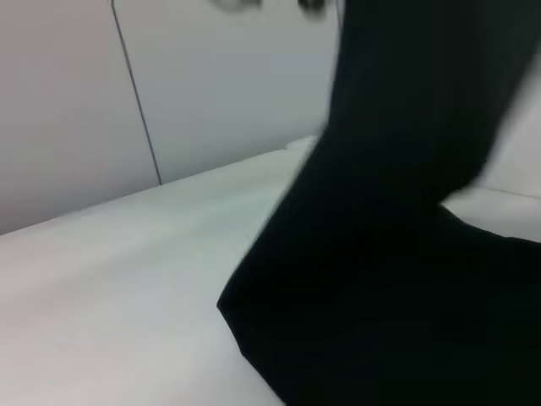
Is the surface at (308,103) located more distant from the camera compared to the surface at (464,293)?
Yes
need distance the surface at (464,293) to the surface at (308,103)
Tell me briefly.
My estimate is 64.5cm.
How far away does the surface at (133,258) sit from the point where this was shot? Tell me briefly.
The camera is 55.1cm from the surface at (133,258).
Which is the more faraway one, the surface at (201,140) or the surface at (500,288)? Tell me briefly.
It would be the surface at (201,140).
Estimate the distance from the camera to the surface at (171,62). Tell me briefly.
It's about 82.9cm away.
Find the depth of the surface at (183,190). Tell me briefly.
That's 76.3cm.
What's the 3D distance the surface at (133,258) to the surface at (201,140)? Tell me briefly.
My estimate is 37.3cm.
